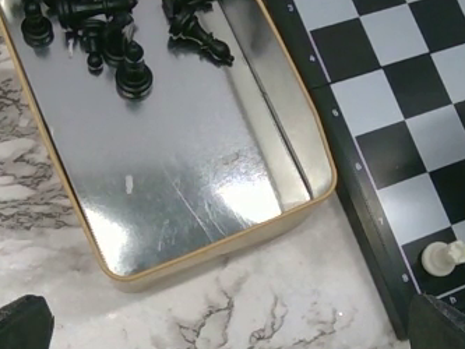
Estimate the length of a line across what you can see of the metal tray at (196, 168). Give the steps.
Actual size ≈ 12.8 cm
Edges: (33, 107), (267, 17)
Size in pixels = √((267 − 33)² + (107 − 17)²) = 251 px
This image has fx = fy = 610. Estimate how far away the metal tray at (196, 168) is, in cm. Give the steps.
Distance = focal length × actual size / size in pixels = 610 × 12.8 / 251 = 31.1 cm
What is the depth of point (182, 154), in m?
0.319
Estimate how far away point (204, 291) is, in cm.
31.0
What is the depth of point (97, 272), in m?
0.303
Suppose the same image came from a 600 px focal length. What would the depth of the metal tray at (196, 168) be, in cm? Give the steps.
Distance = focal length × actual size / size in pixels = 600 × 12.8 / 251 = 30.6 cm
